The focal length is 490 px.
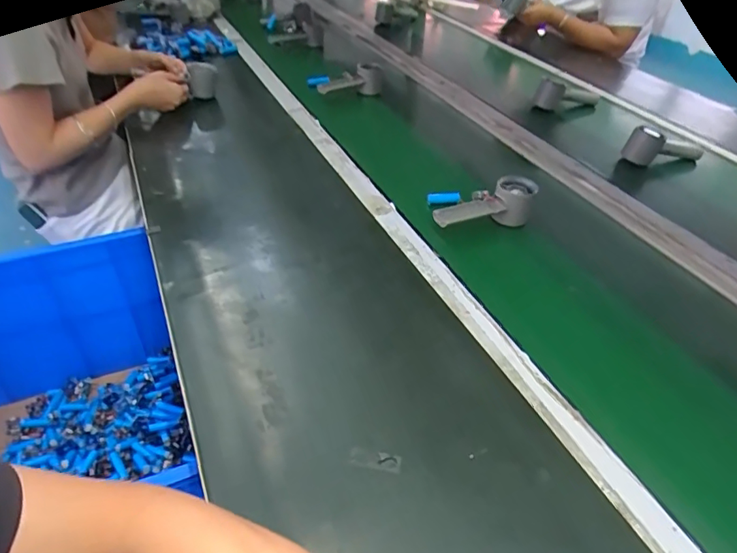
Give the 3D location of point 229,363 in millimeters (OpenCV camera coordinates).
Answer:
(-142, 89, 498)

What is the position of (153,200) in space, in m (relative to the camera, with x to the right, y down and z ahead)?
(-0.309, -0.109, 0.699)

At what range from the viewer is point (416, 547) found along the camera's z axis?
384 millimetres

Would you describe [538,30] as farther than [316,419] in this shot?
Yes

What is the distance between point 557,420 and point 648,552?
122 millimetres

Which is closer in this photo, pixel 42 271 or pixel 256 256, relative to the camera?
pixel 256 256

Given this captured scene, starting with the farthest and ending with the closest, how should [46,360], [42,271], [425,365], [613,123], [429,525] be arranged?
1. [613,123]
2. [46,360]
3. [42,271]
4. [425,365]
5. [429,525]

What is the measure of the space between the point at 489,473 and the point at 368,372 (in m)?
0.144

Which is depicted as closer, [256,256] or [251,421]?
[251,421]

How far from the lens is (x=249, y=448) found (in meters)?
0.426

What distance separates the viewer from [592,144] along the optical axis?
1.168 meters

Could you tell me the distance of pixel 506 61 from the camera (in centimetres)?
144.8

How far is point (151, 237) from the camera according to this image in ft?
2.094

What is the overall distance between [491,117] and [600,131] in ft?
1.020

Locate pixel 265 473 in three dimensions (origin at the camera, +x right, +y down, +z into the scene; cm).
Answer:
(-8.7, 16.5, 40.9)

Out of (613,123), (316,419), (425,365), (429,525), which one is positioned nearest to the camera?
(429,525)

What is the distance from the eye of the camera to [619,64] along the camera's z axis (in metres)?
1.438

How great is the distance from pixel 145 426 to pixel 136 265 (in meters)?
0.277

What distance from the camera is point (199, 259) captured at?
0.600 metres

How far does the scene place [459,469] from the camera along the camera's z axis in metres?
0.424

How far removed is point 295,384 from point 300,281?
6.15 inches

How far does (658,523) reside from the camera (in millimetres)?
398

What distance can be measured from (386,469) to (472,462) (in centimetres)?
7.7
